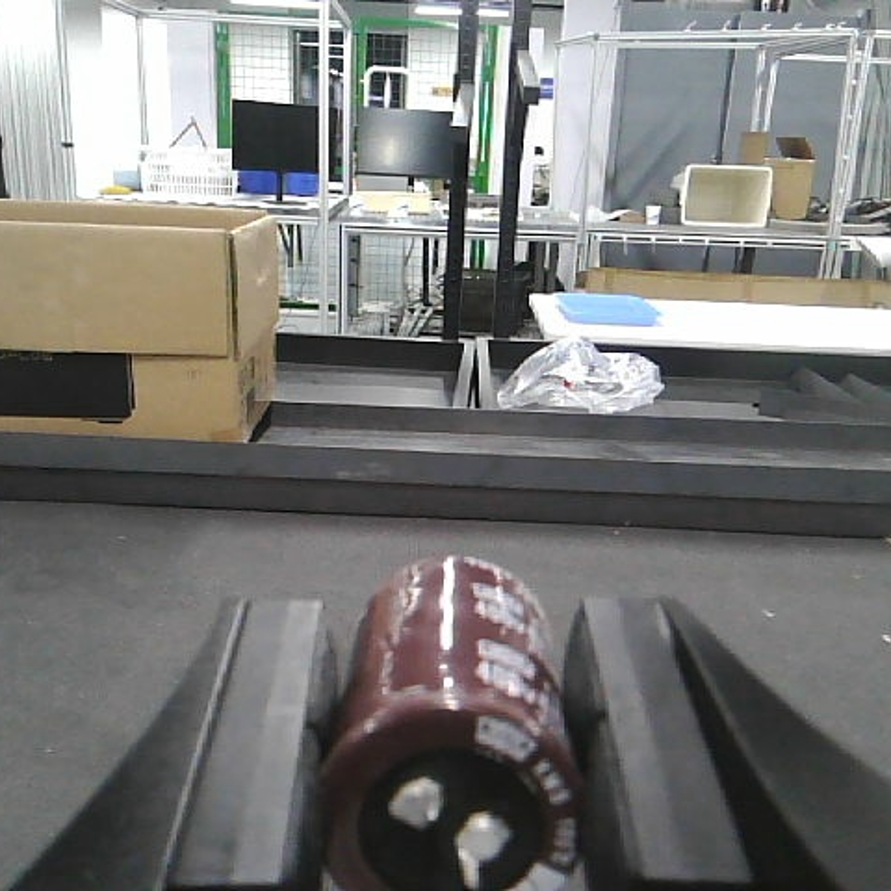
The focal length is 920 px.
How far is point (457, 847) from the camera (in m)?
0.094
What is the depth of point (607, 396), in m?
1.490
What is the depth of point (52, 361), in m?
0.938
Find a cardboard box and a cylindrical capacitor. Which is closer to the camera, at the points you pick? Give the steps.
Cardboard box: pixel (78, 309), depth: about 91.5 cm
Cylindrical capacitor: pixel (455, 745), depth: about 9.3 cm
Compare the depths: 9.3 < 91.5
Closer to the camera: cylindrical capacitor
